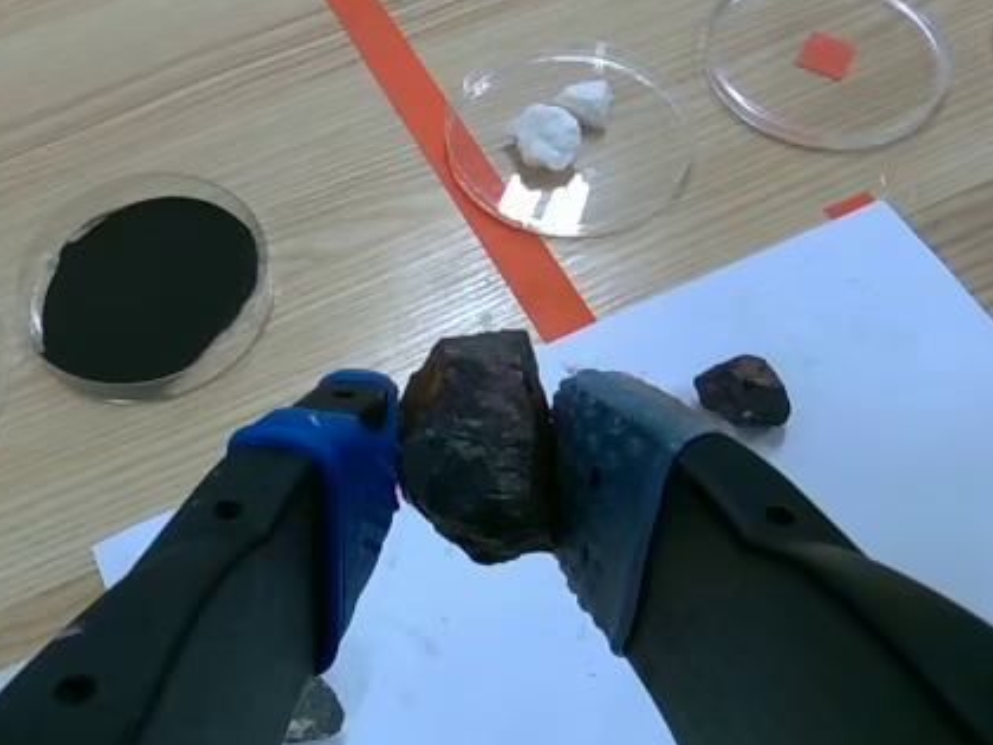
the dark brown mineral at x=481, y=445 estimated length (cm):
3
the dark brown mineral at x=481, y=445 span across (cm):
2
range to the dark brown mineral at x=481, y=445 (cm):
13
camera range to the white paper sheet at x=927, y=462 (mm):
286
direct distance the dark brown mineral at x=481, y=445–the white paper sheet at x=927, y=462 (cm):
22
